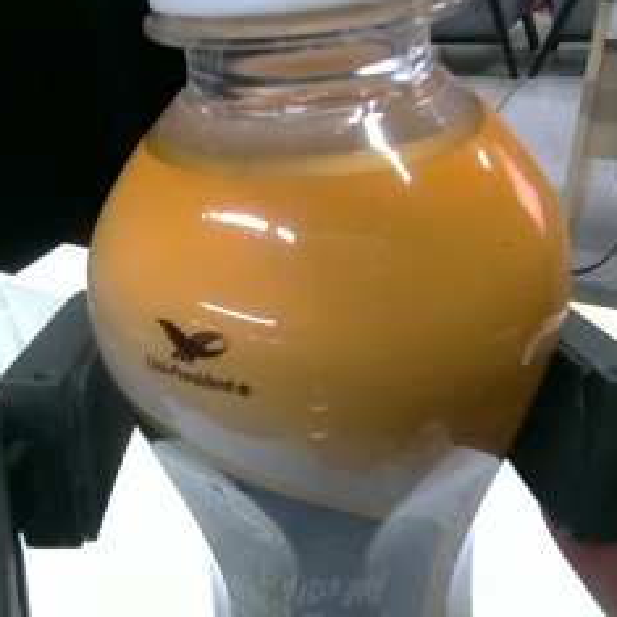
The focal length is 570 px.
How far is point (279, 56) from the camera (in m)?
0.063
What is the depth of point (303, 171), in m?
0.062
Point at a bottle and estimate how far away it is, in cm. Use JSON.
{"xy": [326, 269], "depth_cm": 6.0}
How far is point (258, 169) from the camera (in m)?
0.063
